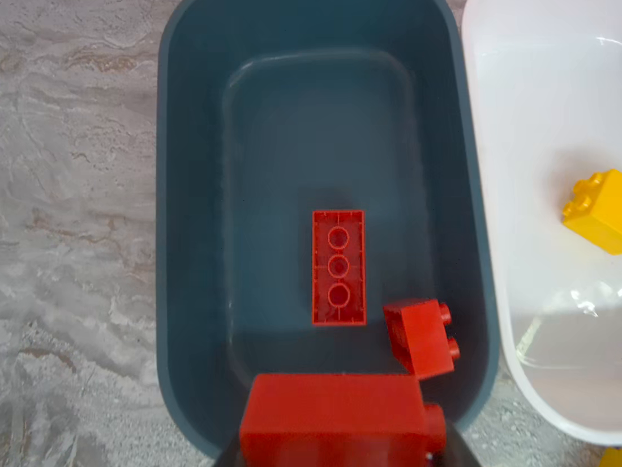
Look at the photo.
What's the depth to the teal tub at x=186, y=185?
Around 0.223 metres.

how far apart the held red brick at x=336, y=454 and the teal tub at x=186, y=185
Around 0.177 metres.

what depth is point x=403, y=72 at
Around 0.258 metres.

Depth to the held red brick at x=336, y=454, please.
Around 0.077 metres.

In this image, which is closer: point x=213, y=435 or point x=252, y=253?
Point x=213, y=435.

Report the depth value at point x=329, y=109.
Around 0.264 metres.

How far back from the lens is point x=417, y=253?
Around 0.245 metres.

Is point x=455, y=208 set back farther from the camera than point x=91, y=187?
No.

